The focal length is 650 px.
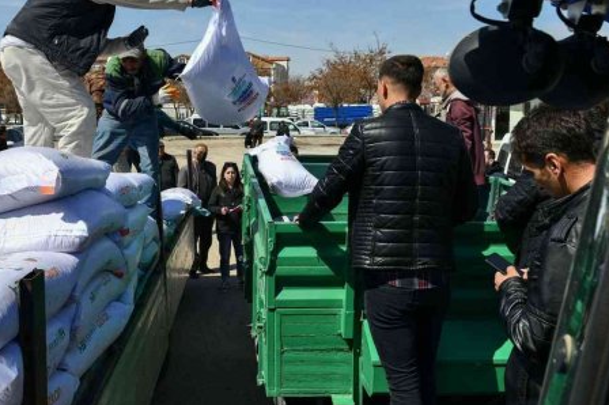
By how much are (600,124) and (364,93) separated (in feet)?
145

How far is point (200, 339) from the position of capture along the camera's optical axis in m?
5.76

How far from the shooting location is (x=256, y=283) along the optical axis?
3940 millimetres

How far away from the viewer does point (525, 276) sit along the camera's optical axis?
256 cm

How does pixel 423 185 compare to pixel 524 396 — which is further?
pixel 423 185

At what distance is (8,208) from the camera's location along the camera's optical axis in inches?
96.4

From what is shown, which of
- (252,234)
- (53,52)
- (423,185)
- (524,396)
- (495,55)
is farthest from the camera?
(252,234)

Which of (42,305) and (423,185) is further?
(423,185)

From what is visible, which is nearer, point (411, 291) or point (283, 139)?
point (411, 291)

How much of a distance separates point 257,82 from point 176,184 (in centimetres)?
414

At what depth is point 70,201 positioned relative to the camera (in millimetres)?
2624

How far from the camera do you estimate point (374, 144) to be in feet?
9.12

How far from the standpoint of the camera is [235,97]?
4293 mm

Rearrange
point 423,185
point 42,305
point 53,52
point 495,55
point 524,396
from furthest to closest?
point 53,52 → point 423,185 → point 524,396 → point 42,305 → point 495,55

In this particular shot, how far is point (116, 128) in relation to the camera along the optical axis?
4708mm

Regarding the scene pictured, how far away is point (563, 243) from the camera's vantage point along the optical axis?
2101 millimetres

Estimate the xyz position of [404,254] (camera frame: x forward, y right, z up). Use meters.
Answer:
(2.68, 0.39, -0.21)

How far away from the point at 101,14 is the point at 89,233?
173 centimetres

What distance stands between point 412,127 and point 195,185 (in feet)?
17.5

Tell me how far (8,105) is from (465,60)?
4318 centimetres

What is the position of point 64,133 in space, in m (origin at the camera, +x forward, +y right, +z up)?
(3.77, -1.44, 0.41)

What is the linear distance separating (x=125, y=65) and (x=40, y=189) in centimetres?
219

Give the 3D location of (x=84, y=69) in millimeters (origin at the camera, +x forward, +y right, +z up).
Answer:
(3635, -1270, 769)
